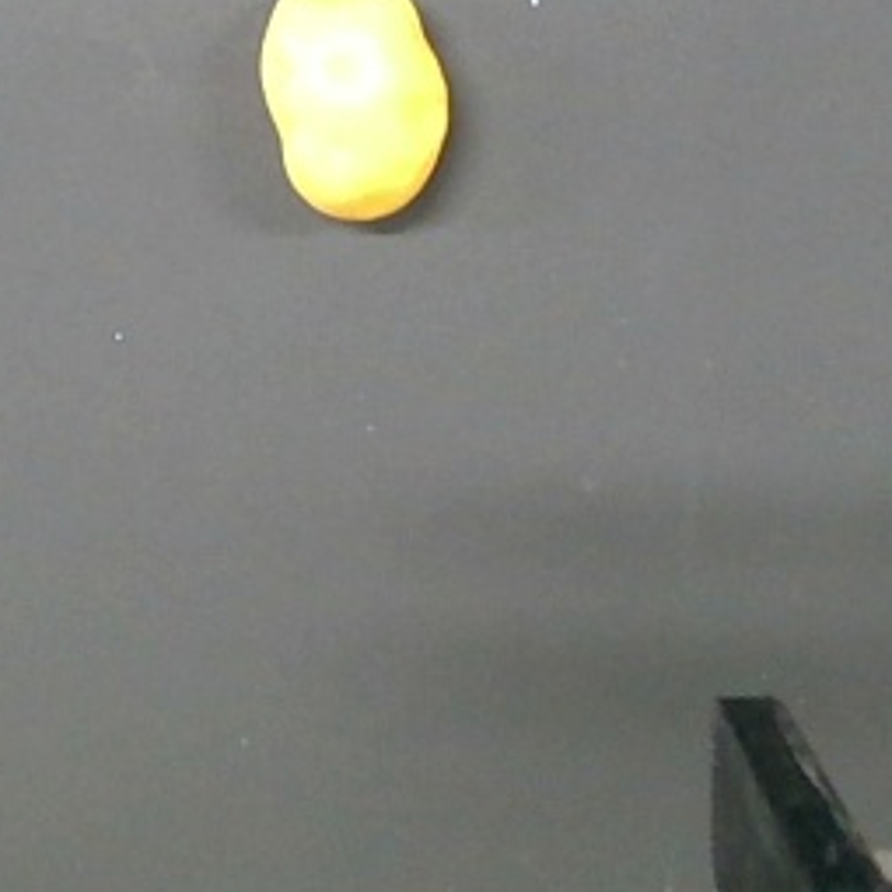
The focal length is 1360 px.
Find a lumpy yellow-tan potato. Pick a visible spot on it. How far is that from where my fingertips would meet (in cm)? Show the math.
Where the fingertips would meet: at (321, 789), depth ≈ 16.4 cm
Lumpy yellow-tan potato: at (351, 71), depth ≈ 49.3 cm
Ahead = object depth - fingertip depth = 49.3 - 16.4 = 32.9 cm
Right of the fingertips ≈ -0.9 cm
Down from the fingertips ≈ -13.7 cm
Total distance = √(ahead² + right² + down²) = √(32.9² + (-0.9)² + (-13.7)²) = 35.6 cm
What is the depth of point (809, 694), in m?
0.572
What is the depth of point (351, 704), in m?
0.579
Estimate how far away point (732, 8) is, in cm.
53.7
